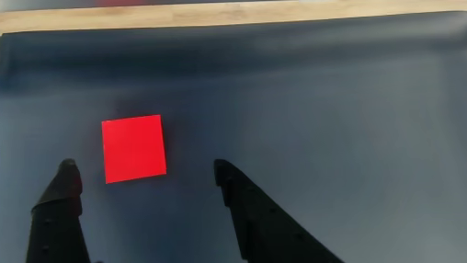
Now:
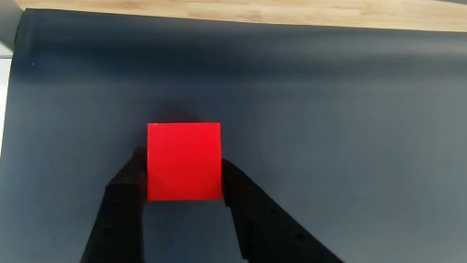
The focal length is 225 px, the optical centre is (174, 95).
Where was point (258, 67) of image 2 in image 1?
[211, 66]
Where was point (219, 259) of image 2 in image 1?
[185, 231]
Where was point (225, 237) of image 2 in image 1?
[190, 212]
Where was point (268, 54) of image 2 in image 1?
[219, 54]
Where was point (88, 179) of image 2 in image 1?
hidden
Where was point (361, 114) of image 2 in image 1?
[304, 98]
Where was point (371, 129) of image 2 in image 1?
[313, 109]
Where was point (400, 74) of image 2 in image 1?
[338, 60]
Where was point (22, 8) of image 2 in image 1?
out of view
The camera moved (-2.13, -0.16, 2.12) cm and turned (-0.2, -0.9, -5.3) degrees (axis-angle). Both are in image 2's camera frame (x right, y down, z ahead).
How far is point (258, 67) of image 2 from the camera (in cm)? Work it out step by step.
Match in image 1: (211, 66)
Lens distortion: small
With the camera's turn undone = (211, 66) rotated by (0.2, 0.9, 5.3) degrees = (217, 69)
Disparity in x = 217 − 258 = -41 px
Pixels from centre = 217 − 174 = 43 px
Depth = (focal length × move right − pixels from centre × move ahead) / disparity = (225 × (-2.13) − 43 × 2.12) / (-41) = (-479.25 − 91.16) / (-41) = -570.41 / (-41) = 13.9 cm
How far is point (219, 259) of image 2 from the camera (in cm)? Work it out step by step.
Match in image 1: (185, 231)
Lens distortion: small
With the camera's turn undone = (185, 231) rotated by (0.2, 0.9, 5.3) degrees = (176, 231)
Disparity in x = 176 − 219 = -43 px
Pixels from centre = 176 − 174 = 2 px
Depth = (focal length × move right − pixels from centre × move ahead) / disparity = (225 × (-2.13) − 2 × 2.12) / (-43) = (-479.25 − 4.24) / (-43) = -483.49 / (-43) = 11.2 cm
